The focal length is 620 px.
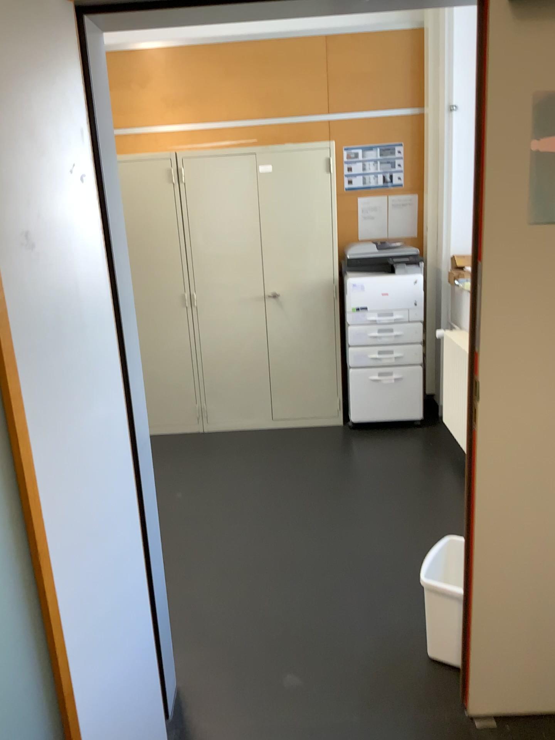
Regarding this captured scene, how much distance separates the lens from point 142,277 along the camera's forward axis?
4.16 meters

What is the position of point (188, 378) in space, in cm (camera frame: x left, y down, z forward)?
(61, 12, 429)

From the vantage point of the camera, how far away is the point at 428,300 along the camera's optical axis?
4.15 metres

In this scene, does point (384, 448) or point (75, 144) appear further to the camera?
point (384, 448)

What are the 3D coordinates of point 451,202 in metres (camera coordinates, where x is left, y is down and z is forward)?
(-1.17, -1.07, 4.13)

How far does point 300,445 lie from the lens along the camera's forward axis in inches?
160

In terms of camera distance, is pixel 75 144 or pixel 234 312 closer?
pixel 75 144

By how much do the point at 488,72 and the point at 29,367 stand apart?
1.21 m

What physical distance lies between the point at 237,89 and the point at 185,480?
2.68 meters

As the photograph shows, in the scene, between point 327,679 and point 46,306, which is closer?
point 46,306

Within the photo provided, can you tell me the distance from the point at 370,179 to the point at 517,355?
3145 mm

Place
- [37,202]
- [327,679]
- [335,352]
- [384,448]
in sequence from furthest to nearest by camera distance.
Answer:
[335,352], [384,448], [327,679], [37,202]

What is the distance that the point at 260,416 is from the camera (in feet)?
14.3

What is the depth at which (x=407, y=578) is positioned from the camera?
2572 mm

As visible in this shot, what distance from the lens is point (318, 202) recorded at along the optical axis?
398 cm

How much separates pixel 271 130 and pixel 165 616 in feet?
11.2

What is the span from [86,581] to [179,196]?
301cm

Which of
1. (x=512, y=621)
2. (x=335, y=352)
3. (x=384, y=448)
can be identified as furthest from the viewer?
(x=335, y=352)

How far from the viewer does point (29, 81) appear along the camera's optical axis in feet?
3.98

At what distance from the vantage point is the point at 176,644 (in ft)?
7.31

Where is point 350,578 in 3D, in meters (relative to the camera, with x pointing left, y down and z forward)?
(-0.31, 0.90, 2.58)

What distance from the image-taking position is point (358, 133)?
4320 mm

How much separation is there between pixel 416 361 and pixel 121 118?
267cm
